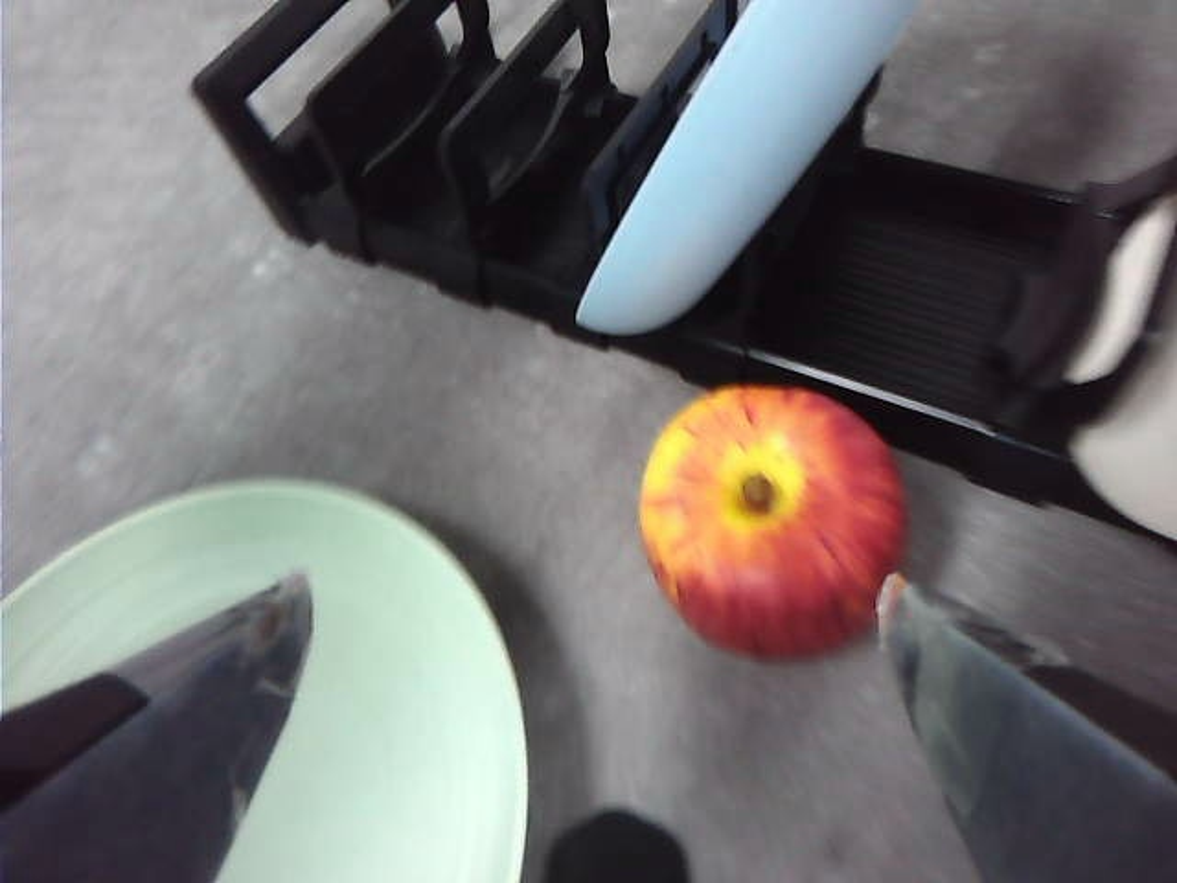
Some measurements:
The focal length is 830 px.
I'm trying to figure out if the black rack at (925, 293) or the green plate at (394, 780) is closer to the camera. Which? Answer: the green plate
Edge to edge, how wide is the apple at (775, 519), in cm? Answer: 6.4 cm
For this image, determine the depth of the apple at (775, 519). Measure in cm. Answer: 19.9 cm
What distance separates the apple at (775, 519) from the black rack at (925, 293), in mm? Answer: 140 mm
